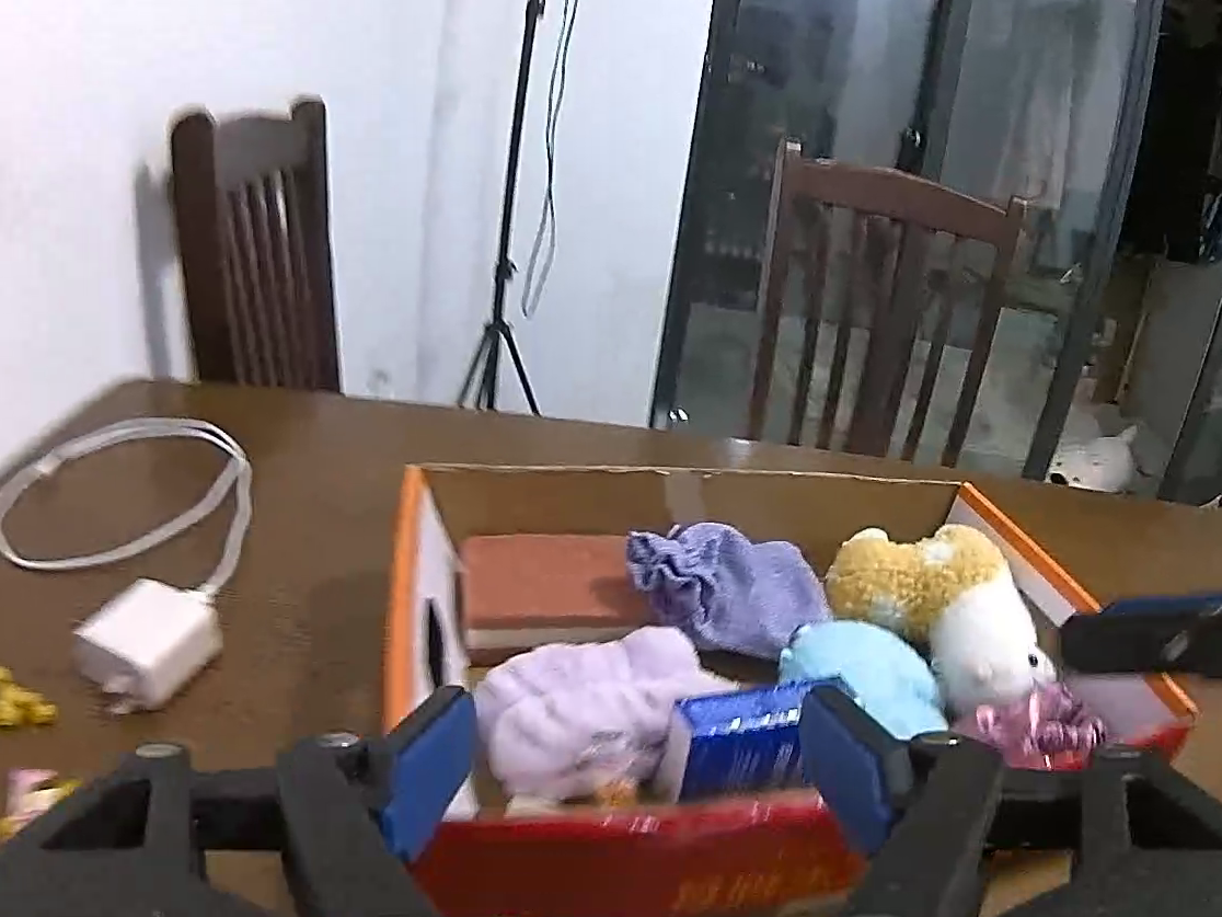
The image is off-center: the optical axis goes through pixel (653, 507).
**Question:** What is the position of the fluffy blue plush toy in mm, measured from the camera along the axes x forward, y left, z up?
**Answer:** (352, -110, -76)

